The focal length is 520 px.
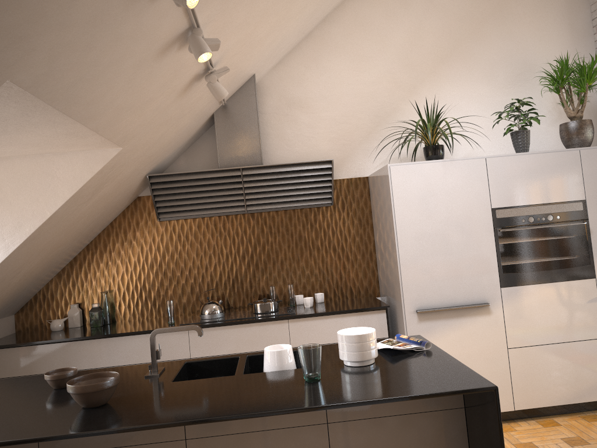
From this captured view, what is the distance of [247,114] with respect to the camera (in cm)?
433

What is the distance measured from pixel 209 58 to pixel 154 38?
323 millimetres

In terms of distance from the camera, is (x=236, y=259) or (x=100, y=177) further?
(x=236, y=259)

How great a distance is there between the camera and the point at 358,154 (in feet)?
15.3

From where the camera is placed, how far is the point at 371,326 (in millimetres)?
3977

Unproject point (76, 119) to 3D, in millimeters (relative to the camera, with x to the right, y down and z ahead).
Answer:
(-1079, -401, 2506)

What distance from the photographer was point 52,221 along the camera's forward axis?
3372 mm

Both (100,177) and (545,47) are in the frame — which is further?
(545,47)

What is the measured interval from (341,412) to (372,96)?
10.3 feet

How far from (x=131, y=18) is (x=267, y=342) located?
2575 mm

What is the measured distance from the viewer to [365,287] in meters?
4.59

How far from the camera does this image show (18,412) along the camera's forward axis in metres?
2.13

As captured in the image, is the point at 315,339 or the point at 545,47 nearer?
the point at 315,339

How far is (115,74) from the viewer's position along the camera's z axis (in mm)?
2463

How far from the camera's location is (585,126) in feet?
14.0

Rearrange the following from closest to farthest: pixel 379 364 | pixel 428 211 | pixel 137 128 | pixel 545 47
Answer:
pixel 379 364, pixel 137 128, pixel 428 211, pixel 545 47

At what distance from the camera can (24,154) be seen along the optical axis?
3220 millimetres

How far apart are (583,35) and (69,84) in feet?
15.2

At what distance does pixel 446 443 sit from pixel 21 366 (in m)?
3.13

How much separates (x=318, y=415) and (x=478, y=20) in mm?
4015

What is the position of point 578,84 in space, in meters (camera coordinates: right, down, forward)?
(2.33, -0.98, 4.31)

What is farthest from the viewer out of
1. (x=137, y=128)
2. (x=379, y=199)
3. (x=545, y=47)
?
(x=545, y=47)

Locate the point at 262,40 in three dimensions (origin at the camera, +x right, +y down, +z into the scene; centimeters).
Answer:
(-27, -119, 380)
